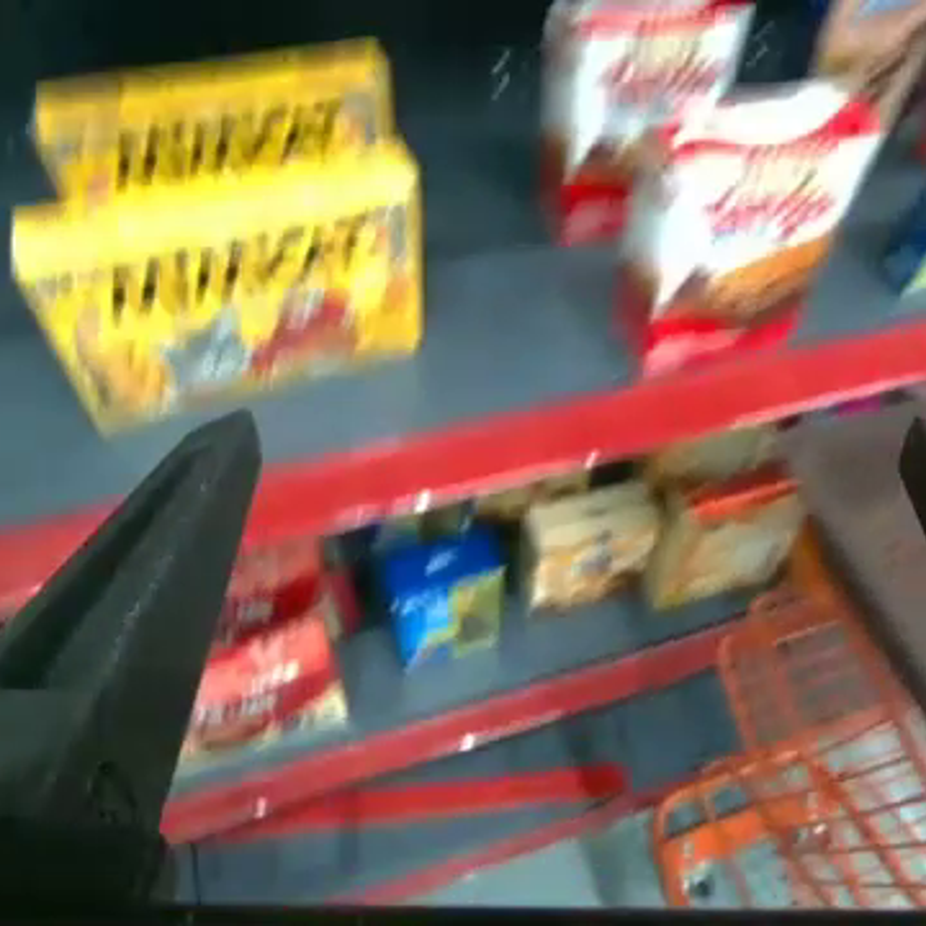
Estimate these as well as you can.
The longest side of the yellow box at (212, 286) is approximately 17.5 cm.
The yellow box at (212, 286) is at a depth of 39.1 cm.
